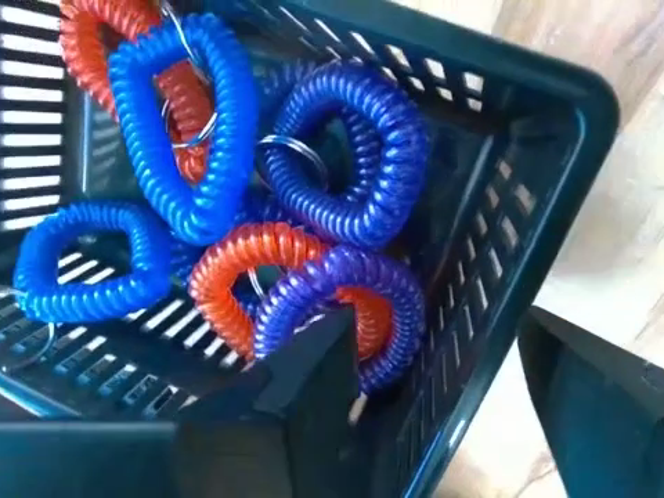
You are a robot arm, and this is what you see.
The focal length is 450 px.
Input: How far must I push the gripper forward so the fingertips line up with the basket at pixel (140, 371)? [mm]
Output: 11 mm
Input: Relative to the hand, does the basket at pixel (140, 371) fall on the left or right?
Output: left
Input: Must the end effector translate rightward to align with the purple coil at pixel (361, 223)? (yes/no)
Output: no
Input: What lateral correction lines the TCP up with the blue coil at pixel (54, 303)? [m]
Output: left by 0.11 m
